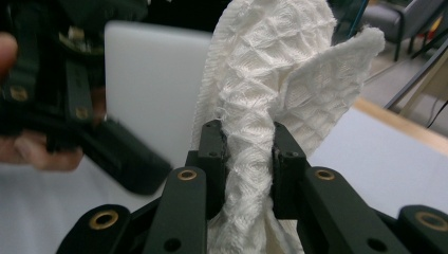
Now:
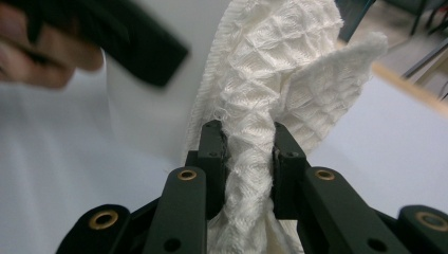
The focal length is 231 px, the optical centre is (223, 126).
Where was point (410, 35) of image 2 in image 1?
[394, 61]
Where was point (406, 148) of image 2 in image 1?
[391, 178]
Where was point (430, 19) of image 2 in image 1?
[410, 45]
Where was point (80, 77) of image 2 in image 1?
hidden
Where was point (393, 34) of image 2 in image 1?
[379, 60]
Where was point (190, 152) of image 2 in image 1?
on the gripper
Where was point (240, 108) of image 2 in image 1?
moved
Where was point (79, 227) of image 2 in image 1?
on the gripper
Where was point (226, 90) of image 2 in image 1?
moved
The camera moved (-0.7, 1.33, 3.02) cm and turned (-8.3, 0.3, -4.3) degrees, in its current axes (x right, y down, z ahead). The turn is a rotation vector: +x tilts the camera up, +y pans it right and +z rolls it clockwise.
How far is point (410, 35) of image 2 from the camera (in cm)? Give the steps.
Same point in image 1: (394, 61)
Lens distortion: small
With the camera's turn undone = (394, 61) rotated by (8.3, -0.3, 4.3) degrees = (406, 37)
Parallax in x = 406 - 410 = -4 px, too small to triangulate
Estimated depth ≈ 247.4 cm
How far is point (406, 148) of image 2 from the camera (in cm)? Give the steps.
Same point in image 1: (391, 178)
Lens distortion: small
With the camera's turn undone = (391, 178) rotated by (8.3, -0.3, 4.3) degrees = (382, 156)
Parallax in x = 382 - 406 = -24 px
Pixels from centre = 382 - 223 = 159 px
Depth = (focal length * move right - pixels from centre * move ahead) / parallax = (231 * (-0.7) - 159 * 3.02) / (-24) = (-161.7 - 480.18) / (-24) = -641.88 / (-24) = 26.7 cm
